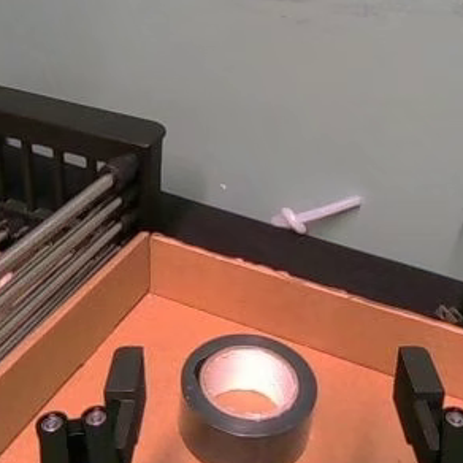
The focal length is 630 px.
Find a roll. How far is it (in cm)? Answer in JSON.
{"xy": [248, 384], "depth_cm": 29.8}
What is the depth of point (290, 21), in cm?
38.5
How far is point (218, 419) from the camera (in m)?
0.256
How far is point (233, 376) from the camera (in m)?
0.296
